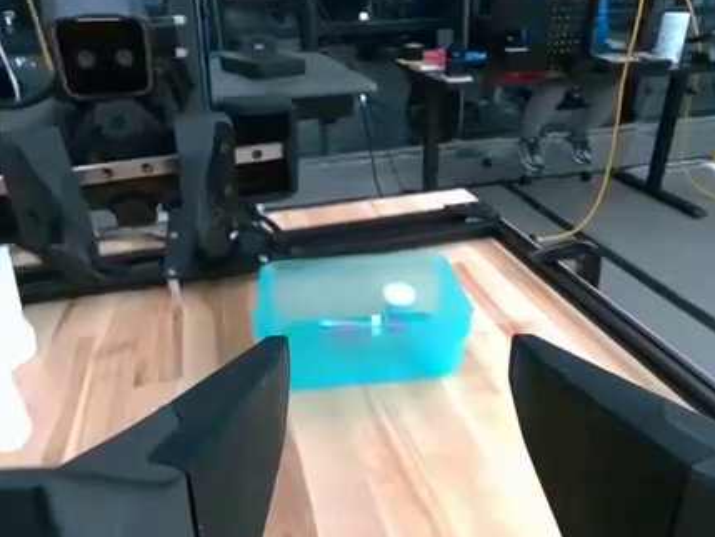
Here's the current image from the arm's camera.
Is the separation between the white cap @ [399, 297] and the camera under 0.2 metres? No.
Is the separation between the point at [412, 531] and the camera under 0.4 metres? Yes.
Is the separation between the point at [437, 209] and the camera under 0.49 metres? No.
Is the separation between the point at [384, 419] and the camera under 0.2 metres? No.
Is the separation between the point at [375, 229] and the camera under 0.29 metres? No.
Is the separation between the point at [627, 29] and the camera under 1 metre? No.
